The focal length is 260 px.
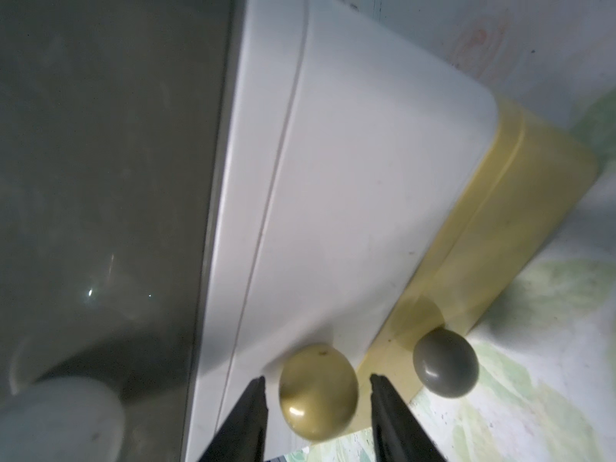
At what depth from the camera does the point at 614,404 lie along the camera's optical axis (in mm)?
97

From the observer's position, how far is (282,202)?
0.062 metres

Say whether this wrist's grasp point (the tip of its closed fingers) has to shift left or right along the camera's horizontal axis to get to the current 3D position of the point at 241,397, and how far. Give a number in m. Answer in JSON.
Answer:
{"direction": "left", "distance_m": 0.023}

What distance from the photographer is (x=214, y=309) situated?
2.85 inches

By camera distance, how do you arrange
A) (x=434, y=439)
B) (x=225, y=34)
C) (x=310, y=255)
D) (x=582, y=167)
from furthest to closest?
(x=434, y=439) → (x=582, y=167) → (x=310, y=255) → (x=225, y=34)

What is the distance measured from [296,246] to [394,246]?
34mm

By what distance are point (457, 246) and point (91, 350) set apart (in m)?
0.115

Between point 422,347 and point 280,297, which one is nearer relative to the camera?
point 280,297

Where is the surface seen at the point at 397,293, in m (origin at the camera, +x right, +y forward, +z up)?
(0.034, 0.098, -0.023)

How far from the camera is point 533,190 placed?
0.307 feet

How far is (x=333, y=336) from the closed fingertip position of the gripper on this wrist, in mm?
19

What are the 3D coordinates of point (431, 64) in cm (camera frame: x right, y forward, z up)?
(2.9, 6.3, 3.7)

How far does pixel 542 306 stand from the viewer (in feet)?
0.390

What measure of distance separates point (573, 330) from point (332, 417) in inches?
4.38

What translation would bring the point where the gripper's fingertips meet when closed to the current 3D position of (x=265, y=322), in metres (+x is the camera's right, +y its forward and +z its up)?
(-0.015, -0.013, 0.027)

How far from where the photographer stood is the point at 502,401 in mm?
130

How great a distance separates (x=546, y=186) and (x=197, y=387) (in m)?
0.142

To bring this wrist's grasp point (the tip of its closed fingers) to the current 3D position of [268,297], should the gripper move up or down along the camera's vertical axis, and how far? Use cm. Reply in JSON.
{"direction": "up", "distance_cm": 3.5}

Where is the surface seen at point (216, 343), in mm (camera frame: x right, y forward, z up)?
(-28, 79, -32)

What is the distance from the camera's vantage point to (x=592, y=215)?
0.351ft

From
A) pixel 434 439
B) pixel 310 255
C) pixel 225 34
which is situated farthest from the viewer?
pixel 434 439

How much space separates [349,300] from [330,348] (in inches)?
0.71

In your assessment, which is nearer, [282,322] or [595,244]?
[282,322]

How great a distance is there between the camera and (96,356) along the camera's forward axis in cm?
6.5

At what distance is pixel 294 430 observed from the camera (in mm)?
85

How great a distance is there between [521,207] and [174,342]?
12.6 centimetres
